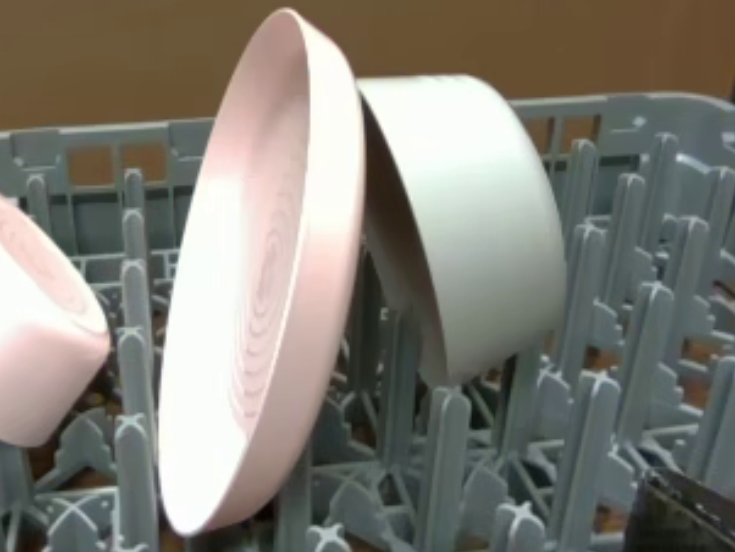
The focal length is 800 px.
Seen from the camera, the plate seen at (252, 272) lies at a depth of 32.7cm.
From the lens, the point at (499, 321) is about 26.2cm away.
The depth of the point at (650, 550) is 9.8cm.
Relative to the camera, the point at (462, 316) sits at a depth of 25.3cm.
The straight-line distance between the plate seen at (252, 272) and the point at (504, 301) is 11.4cm.
